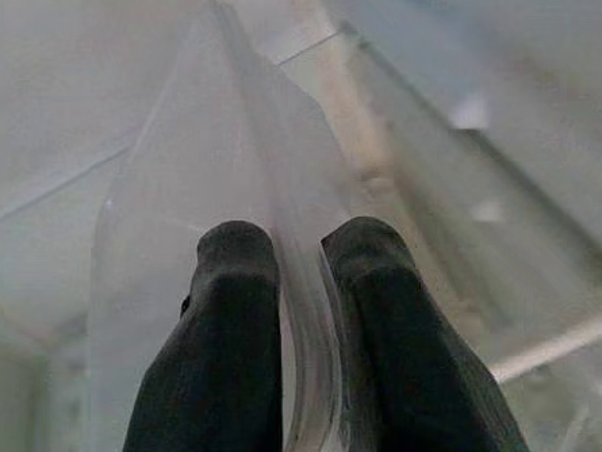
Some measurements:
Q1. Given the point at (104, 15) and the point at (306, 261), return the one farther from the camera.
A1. point at (104, 15)

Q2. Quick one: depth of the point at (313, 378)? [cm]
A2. 7.9

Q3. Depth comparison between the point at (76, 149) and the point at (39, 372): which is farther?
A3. point at (39, 372)

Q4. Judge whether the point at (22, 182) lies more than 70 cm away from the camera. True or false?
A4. false

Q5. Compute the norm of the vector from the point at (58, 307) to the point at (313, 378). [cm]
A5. 36.6

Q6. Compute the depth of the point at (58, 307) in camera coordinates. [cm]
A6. 39.5

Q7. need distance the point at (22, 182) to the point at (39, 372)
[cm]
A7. 16.1

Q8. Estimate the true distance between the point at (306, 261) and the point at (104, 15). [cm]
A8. 24.0

